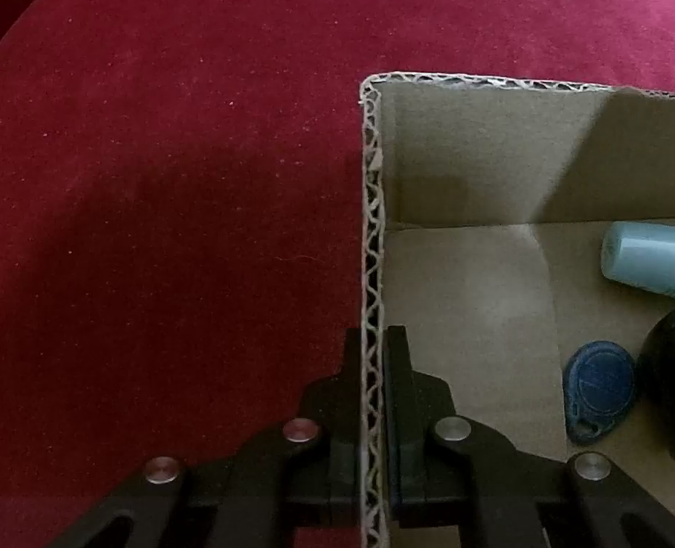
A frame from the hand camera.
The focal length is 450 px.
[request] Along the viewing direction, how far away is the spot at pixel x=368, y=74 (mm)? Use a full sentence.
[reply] From where the picture was taken, the spot at pixel x=368, y=74 is about 169 mm away.
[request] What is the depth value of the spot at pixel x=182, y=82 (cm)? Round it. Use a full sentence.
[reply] The spot at pixel x=182, y=82 is at a depth of 18 cm.
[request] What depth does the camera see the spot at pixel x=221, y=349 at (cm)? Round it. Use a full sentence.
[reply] The range from the camera to the spot at pixel x=221, y=349 is 13 cm.
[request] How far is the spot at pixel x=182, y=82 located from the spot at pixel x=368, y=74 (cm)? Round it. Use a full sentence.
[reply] The 3D distance between the spot at pixel x=182, y=82 and the spot at pixel x=368, y=74 comes to 8 cm.
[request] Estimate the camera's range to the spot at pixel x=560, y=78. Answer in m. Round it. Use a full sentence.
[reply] Measured from the camera, the spot at pixel x=560, y=78 is 0.16 m away.
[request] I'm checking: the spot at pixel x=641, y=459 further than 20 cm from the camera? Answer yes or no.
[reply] No.
